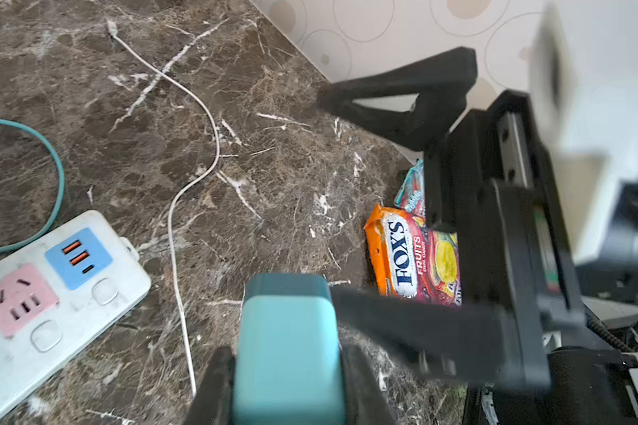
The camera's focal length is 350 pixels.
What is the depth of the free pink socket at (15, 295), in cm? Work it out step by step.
Physical size ≈ 3.3 cm
Endpoints: (2, 277), (32, 319)
Size in the image = √((32 − 2)² + (319 − 277)²) = 52 px
Distance = focal length × physical size ÷ size in the image = 350 × 3.3 ÷ 52 = 22.2 cm
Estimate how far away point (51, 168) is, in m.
0.32
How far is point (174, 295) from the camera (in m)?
0.31
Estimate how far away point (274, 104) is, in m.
0.50
